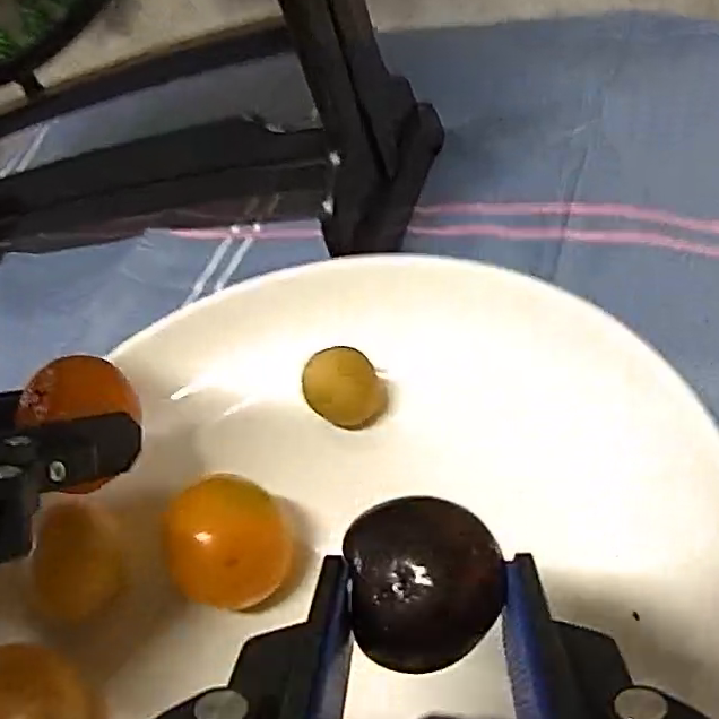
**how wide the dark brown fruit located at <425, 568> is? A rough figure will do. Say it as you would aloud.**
twenty-six millimetres

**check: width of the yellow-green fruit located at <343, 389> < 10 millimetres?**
no

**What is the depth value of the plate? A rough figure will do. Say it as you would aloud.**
two hundred ten millimetres

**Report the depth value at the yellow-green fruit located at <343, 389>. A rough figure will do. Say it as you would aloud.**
two hundred twenty-three millimetres

